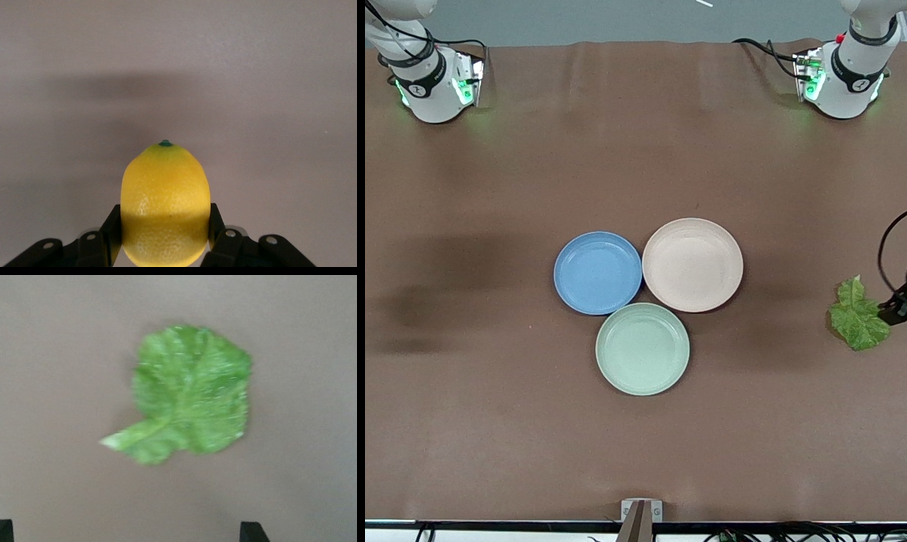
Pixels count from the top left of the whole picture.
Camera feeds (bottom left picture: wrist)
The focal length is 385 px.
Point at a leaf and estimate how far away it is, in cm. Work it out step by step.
Position in the image: (188, 394)
Opposite edges: (162, 462), (215, 332)
Apparent span = sqrt((215 - 162)^2 + (462 - 332)^2) = 140 px
True span: about 14.2 cm
Depth = focal length * true span / apparent span = 385 * 14.2 / 140 = 39.0 cm
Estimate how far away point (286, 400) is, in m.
0.363
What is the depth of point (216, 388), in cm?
36.5
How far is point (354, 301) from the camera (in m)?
0.332
